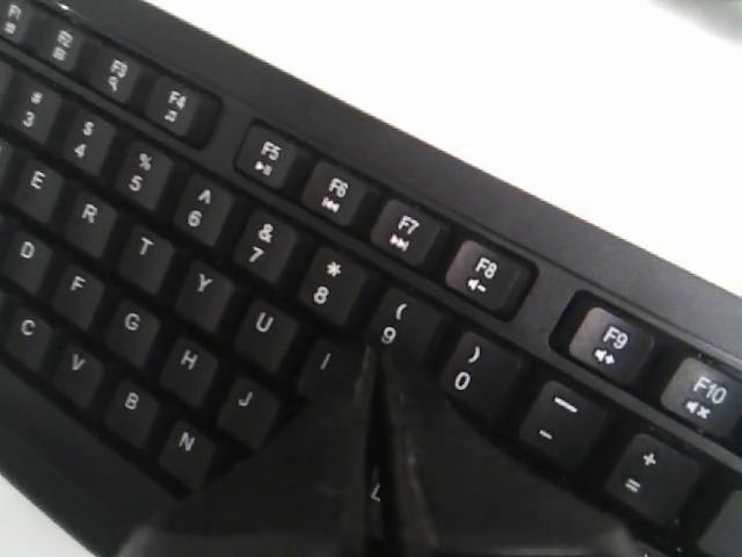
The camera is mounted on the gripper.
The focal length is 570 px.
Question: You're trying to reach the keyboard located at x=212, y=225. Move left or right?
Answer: Hmm, left.

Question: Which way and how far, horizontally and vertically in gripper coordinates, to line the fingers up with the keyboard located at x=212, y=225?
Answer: Go 1.6 inches left and 1.2 inches up.

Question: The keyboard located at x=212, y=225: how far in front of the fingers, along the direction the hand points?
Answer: Close to 1.4 inches.

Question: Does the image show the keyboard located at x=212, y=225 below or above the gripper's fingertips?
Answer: In the image, the keyboard located at x=212, y=225 is above the gripper's fingertips.

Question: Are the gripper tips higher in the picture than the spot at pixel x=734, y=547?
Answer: Yes.

